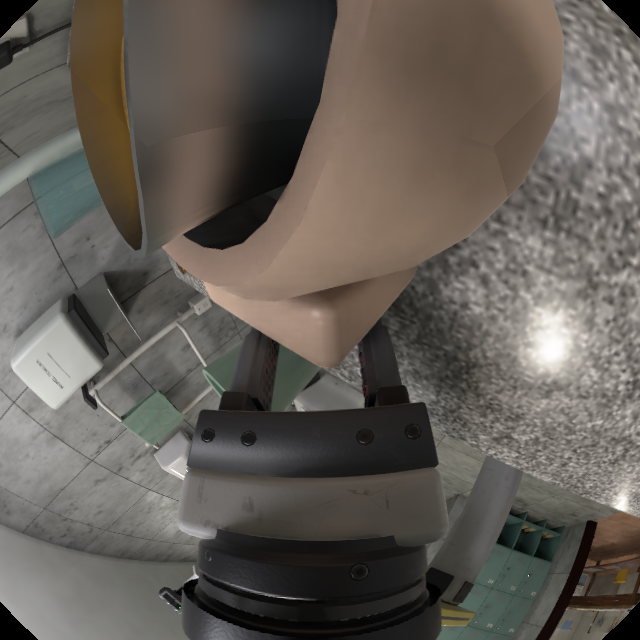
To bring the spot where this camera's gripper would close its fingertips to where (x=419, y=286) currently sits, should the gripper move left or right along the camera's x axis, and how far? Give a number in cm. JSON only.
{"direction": "right", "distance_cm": 5.5}

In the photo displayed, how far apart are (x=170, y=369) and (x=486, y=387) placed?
1.29 metres

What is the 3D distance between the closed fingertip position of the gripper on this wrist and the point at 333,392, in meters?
2.05

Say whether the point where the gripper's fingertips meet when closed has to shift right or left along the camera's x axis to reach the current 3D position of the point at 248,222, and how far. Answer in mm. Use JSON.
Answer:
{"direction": "left", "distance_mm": 29}

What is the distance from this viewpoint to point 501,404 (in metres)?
0.13

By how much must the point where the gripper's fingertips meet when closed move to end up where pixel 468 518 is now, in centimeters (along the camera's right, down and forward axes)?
(27.6, 37.2, 18.7)

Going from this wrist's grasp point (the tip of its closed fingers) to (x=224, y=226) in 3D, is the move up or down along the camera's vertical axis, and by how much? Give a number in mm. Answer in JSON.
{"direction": "up", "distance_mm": 32}

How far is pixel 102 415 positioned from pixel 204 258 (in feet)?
4.30

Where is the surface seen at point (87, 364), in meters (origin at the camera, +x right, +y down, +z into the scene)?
(-0.773, 0.148, 0.597)

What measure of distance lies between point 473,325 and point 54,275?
1093mm

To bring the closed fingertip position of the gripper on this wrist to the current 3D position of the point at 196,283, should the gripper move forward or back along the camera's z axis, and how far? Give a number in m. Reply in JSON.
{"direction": "forward", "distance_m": 0.260}

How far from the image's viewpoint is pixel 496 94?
0.02m

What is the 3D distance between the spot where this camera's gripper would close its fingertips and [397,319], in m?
0.06

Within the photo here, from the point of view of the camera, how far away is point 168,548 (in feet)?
4.62

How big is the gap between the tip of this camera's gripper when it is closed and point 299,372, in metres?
0.08

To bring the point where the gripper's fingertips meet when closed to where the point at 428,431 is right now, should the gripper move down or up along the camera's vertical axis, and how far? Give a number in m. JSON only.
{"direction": "down", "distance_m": 0.035}

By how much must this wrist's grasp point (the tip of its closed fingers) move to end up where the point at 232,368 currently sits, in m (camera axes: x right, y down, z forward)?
(-0.060, 0.039, 0.042)

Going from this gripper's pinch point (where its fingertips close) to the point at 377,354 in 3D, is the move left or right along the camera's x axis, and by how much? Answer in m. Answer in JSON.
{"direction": "right", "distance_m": 0.023}

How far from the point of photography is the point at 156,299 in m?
0.93

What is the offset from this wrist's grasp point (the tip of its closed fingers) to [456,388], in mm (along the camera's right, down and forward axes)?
(95, 52, 24)
